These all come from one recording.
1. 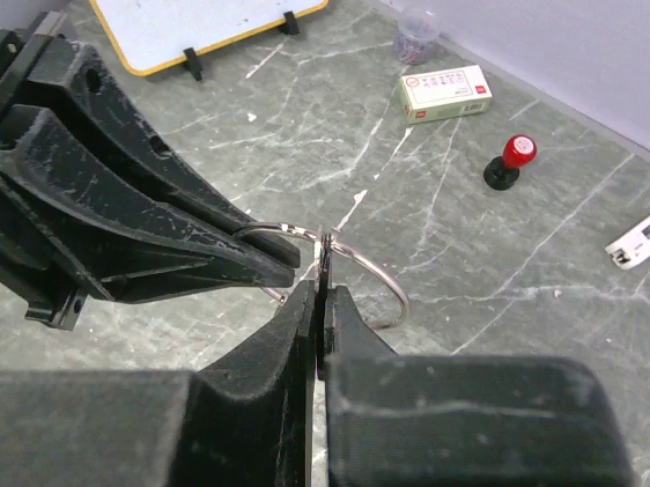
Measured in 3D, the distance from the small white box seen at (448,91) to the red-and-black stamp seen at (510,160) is 0.129 m.
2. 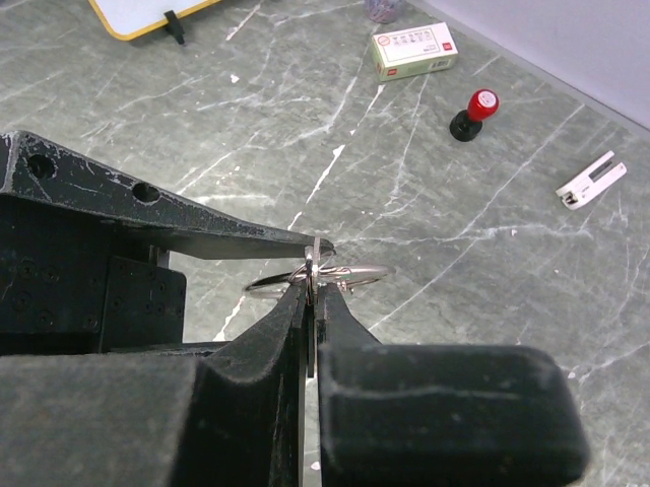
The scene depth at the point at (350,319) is 0.101 m.
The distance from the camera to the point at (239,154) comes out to 0.526 m.
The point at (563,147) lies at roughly 0.585 m from the camera.
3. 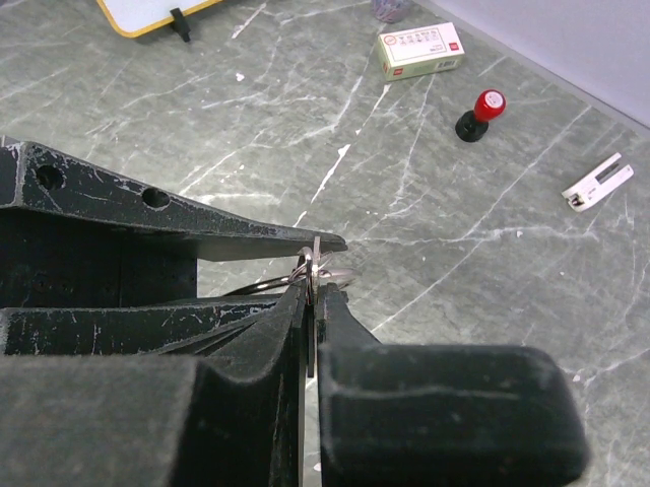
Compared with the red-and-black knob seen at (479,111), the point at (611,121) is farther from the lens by 0.091 m.
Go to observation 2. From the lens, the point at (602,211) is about 0.565 m away.
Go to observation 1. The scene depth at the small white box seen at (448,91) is 0.583 m.
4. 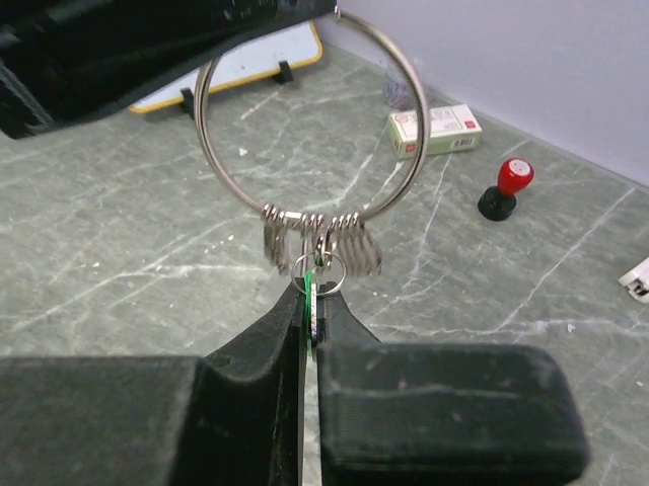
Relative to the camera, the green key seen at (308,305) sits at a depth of 0.113 m.
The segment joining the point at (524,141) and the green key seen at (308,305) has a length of 0.562 m.
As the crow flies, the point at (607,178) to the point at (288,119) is 0.448 m.
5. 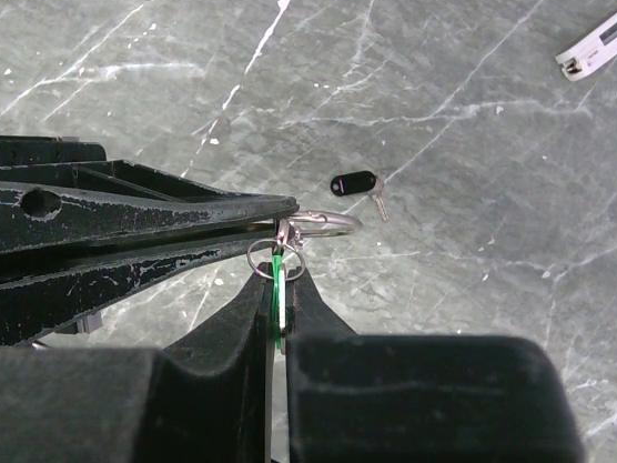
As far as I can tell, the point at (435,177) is 0.477 m from the camera.
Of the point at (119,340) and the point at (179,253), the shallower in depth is the point at (179,253).
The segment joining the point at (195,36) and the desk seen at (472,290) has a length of 0.399 m.
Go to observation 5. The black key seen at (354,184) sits 0.460 m from the camera.
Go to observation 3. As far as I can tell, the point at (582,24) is 0.547 m from the camera.
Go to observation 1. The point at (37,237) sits 0.152 m from the camera.
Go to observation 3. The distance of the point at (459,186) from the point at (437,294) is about 0.153 m.
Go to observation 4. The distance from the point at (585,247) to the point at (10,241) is 0.660 m.
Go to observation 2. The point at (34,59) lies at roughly 0.528 m from the camera.
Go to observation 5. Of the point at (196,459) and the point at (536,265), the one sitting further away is the point at (536,265).
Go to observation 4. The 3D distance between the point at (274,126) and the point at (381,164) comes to 0.161 m.
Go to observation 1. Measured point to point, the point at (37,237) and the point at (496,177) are 0.522 m apart.
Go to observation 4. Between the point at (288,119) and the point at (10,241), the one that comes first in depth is the point at (10,241).
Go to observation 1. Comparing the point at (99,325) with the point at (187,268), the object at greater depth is the point at (99,325).
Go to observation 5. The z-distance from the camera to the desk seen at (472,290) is 0.487 m.
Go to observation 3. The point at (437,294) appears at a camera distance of 0.504 m.
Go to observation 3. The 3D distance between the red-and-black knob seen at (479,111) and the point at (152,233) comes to 0.474 m.
